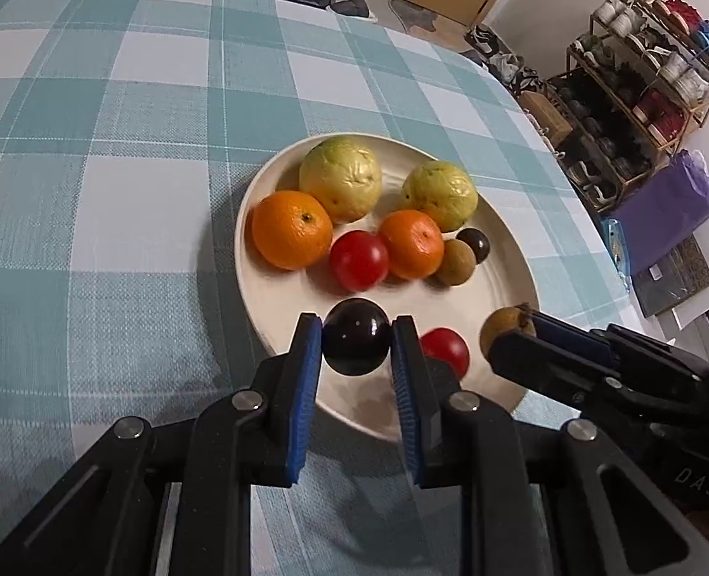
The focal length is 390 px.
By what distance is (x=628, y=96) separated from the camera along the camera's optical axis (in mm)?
1171

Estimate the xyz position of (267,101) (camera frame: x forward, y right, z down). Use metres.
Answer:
(0.261, -0.066, -0.136)

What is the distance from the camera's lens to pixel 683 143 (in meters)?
1.123

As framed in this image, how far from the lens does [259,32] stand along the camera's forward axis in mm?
300

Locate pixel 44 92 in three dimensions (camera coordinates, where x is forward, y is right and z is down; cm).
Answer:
(17.6, -21.2, -12.0)

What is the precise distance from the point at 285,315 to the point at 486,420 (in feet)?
0.418

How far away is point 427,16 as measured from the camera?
1.828 metres

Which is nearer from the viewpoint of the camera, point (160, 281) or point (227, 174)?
point (160, 281)

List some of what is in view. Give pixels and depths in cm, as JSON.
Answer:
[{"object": "dark plum", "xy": [357, 345], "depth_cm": 12.4}, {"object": "shoe rack", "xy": [651, 80], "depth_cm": 109.8}, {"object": "cream plate", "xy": [500, 240], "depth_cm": 26.6}]

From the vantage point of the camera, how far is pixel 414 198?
0.229 meters

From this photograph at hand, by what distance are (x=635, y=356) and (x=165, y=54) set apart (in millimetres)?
363

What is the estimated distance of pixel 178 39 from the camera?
0.251 m

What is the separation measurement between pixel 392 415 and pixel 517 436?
0.392 feet

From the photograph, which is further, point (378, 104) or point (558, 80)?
point (558, 80)

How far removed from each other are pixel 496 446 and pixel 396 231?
0.151 m

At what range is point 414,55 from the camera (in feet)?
1.340

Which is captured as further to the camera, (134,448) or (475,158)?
(475,158)

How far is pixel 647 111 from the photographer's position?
1.103 metres
